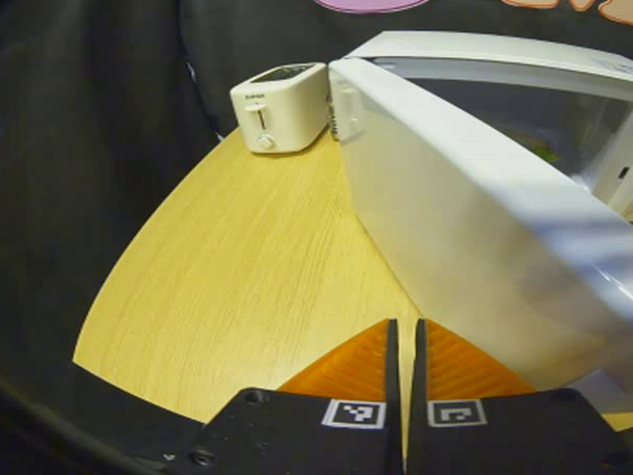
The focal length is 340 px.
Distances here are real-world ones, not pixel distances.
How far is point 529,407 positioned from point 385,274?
0.298m

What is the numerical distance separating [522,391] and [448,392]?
0.024 meters

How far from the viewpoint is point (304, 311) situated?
13.70 inches

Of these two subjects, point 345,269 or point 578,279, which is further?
point 345,269

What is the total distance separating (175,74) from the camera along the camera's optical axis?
64.5cm

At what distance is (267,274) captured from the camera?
0.394 meters

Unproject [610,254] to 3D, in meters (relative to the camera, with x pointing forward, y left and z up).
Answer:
(0.074, -0.091, -0.009)

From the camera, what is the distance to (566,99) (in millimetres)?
332

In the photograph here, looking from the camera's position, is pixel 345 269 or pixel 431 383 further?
pixel 345 269

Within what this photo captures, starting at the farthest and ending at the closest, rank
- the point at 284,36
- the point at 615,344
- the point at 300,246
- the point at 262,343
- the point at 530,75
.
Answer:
the point at 284,36
the point at 300,246
the point at 262,343
the point at 530,75
the point at 615,344

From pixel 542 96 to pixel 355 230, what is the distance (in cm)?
34.8

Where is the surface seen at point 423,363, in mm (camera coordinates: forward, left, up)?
(107, -35, -52)

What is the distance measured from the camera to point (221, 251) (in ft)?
1.425

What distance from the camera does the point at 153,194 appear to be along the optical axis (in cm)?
73.6

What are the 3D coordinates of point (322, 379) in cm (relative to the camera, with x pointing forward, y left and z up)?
(10.2, 0.1, -5.3)

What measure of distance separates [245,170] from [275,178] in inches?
2.81

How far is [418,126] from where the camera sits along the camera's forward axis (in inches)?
6.04

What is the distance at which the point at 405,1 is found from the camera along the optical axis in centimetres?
45.1

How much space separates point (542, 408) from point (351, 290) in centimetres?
29.4

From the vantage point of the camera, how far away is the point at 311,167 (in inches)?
21.66

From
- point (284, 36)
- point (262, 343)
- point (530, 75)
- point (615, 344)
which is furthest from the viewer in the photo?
point (284, 36)

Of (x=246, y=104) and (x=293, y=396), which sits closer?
(x=293, y=396)

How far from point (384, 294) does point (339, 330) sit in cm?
6.5
